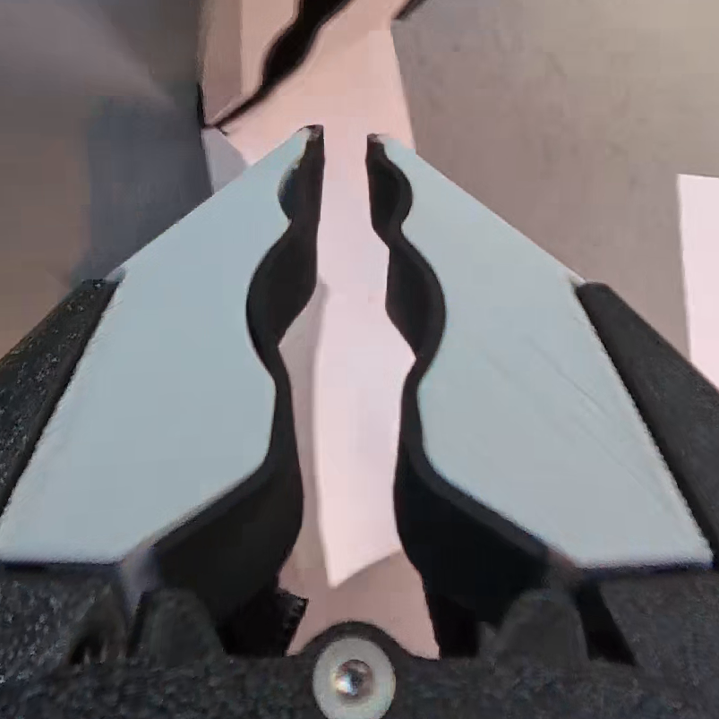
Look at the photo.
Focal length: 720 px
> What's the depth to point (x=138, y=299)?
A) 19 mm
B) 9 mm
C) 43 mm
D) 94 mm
D
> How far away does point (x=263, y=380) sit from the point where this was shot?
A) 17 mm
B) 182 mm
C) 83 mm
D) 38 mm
C
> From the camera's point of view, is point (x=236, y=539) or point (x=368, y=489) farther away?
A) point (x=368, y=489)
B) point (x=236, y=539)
A
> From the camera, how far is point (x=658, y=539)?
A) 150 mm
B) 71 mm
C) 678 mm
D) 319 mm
B
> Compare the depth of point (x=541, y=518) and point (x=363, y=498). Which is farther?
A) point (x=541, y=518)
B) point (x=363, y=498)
B
